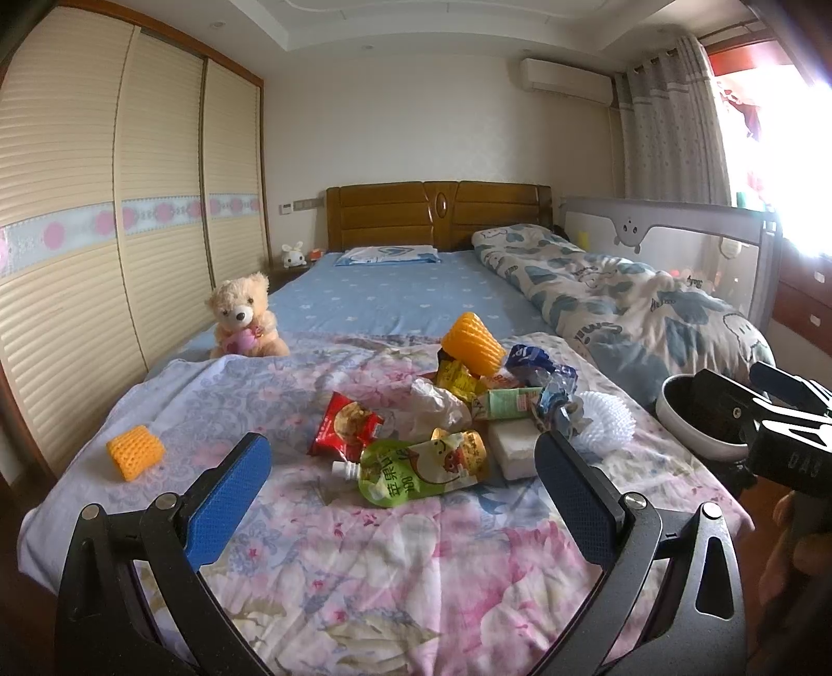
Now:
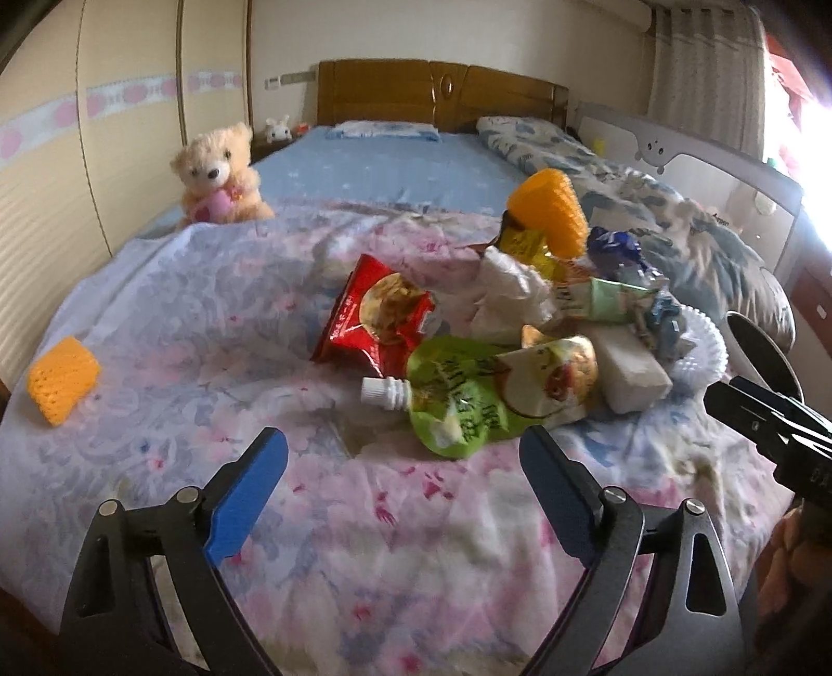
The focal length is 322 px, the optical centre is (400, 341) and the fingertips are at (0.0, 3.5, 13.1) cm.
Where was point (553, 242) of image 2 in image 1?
[472, 366]
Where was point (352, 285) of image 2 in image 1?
[328, 409]
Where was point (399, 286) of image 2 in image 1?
[357, 410]
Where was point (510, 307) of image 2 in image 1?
[432, 417]
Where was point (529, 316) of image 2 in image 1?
[444, 422]
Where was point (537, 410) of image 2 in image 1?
[438, 479]
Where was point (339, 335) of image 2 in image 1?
[321, 438]
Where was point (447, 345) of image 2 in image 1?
[385, 443]
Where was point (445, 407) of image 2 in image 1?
[378, 477]
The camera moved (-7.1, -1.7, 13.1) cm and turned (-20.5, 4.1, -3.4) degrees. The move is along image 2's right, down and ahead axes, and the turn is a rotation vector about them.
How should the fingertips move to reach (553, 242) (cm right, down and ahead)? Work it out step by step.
Same point in image 1: (472, 366)
Lens distortion: too large to triangulate
Depth by eye ≈ 24.8 cm
Right of the camera ≈ 13.2 cm
Down from the camera ≈ -8.7 cm
From the fingertips = (right, down, depth) - fingertips = (13.2, -8.7, 24.8) - (0.0, 3.5, 13.1) = (13.2, -12.2, 11.7) cm
Between the fingers? no
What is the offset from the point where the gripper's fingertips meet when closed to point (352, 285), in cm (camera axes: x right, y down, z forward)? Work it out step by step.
Same point in image 1: (328, 409)
Lens distortion: too large to triangulate
Depth by eye ≈ 19.0 cm
Right of the camera = (x - centre x) × depth / focal length = (352 - 400) × 19.0 / 322 = -2.8 cm
Down from the camera = (y - centre y) × depth / focal length = (285 - 341) × 19.0 / 322 = -3.3 cm
From the fingertips = (right, down, depth) - fingertips = (-2.8, -3.3, 19.0) - (0.0, 3.5, 13.1) = (-2.8, -6.8, 5.9) cm
Between the fingers? no
